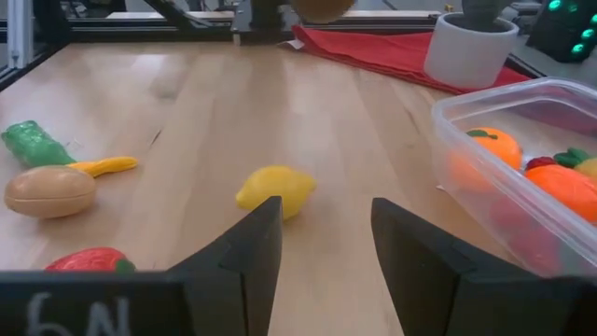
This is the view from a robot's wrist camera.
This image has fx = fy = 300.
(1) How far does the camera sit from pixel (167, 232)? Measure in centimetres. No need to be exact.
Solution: 23 cm.
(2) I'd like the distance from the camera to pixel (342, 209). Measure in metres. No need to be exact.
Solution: 0.25 m.
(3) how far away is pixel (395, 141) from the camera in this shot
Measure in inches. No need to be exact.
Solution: 13 in.
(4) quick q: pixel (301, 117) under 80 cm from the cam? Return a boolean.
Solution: True
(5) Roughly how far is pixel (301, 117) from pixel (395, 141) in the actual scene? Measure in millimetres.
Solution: 109 mm.
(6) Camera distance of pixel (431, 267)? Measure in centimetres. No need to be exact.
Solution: 7 cm.
